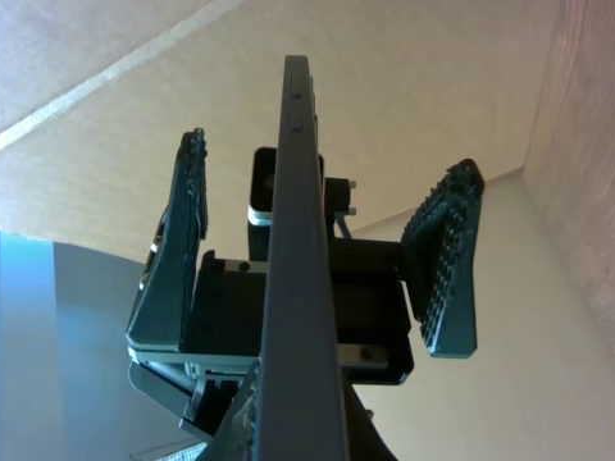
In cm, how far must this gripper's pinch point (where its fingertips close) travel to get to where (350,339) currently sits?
9.6

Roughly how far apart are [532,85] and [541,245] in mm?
432

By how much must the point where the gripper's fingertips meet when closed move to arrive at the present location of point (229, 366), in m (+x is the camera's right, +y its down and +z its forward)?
(-0.031, 0.020, 0.072)

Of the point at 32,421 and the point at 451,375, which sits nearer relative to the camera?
the point at 451,375

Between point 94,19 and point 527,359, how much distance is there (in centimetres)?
93.2

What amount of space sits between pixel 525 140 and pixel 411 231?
66.9cm

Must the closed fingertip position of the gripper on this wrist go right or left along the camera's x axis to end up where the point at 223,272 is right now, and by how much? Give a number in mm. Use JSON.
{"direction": "left", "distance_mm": 40}

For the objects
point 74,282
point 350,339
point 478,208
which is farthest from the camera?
point 74,282

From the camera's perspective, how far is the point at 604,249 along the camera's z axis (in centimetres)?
60.7

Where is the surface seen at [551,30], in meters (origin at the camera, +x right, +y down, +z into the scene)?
(0.286, -0.235, 0.479)

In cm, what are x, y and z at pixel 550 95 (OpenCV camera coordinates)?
(33.7, -18.8, 56.9)

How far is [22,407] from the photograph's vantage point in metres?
2.501

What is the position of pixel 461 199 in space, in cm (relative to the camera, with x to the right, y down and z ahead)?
(5.6, -1.1, 14.9)

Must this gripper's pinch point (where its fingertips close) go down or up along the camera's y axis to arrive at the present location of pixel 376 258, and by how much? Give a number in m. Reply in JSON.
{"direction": "up", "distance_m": 0.021}

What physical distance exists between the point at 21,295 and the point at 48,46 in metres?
3.094

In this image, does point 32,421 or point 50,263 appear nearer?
point 32,421

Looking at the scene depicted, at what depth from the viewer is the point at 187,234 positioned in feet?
0.468

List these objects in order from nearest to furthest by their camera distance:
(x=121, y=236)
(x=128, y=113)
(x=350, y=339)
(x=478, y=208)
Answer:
(x=478, y=208)
(x=350, y=339)
(x=128, y=113)
(x=121, y=236)

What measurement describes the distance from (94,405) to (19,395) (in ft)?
1.534

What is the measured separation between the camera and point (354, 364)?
0.178m

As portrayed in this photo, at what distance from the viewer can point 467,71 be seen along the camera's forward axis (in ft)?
1.699

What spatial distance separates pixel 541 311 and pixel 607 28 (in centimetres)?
64.3

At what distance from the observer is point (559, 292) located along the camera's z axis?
86.0 centimetres

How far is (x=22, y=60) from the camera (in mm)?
352

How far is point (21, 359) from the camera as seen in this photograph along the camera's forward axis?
2.634 meters

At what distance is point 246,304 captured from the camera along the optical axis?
18.1 centimetres
